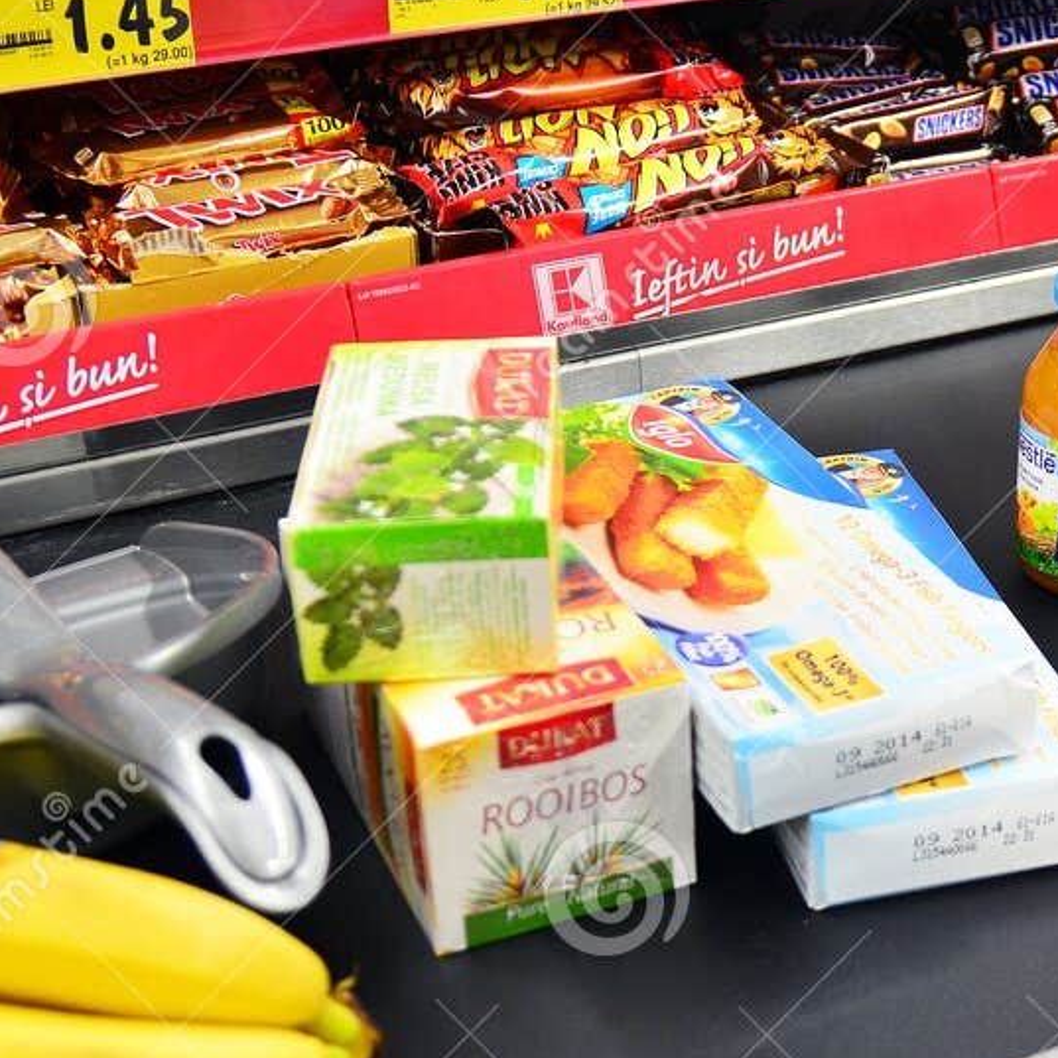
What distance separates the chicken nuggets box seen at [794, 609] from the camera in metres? 0.731 m.
